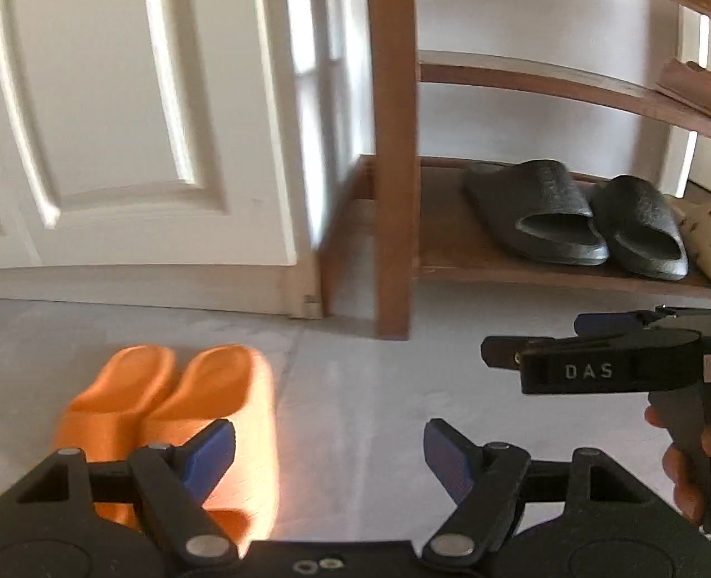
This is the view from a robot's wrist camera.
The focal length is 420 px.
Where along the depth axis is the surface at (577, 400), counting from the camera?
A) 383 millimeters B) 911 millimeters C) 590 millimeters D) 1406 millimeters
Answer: A)
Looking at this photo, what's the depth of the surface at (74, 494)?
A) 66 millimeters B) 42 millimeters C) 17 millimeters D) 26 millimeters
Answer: A)
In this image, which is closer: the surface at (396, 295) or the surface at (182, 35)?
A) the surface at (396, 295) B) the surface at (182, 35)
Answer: B)
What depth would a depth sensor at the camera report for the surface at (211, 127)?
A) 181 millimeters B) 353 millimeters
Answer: B)
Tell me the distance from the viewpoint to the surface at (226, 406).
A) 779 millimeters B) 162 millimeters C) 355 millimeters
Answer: C)
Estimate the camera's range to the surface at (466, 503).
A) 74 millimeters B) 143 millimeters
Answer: A)
